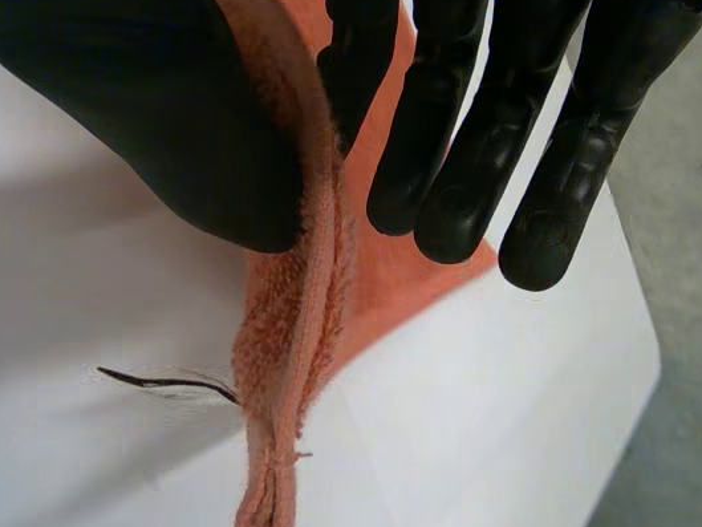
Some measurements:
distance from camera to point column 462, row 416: 36.3 centimetres
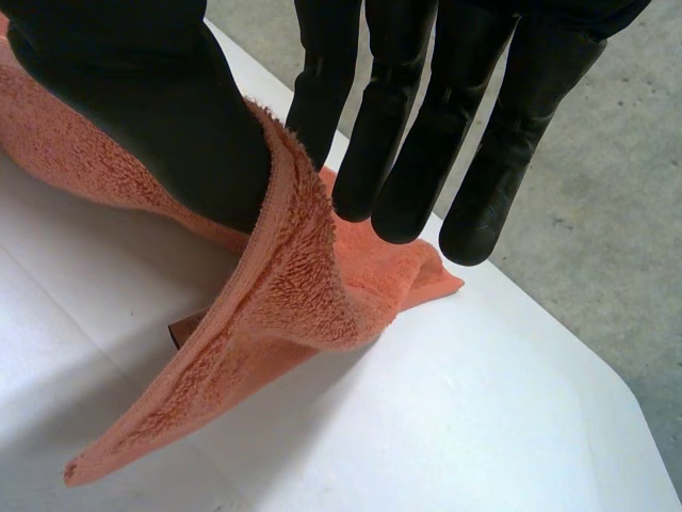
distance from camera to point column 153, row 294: 21.2 centimetres
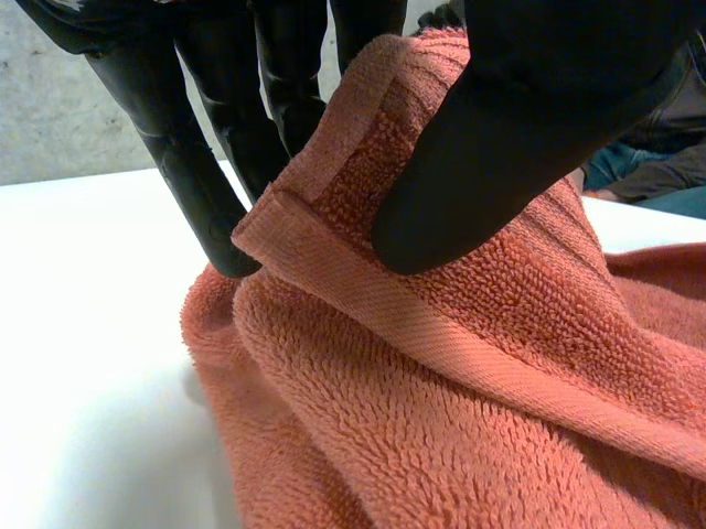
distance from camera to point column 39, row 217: 45.0 centimetres
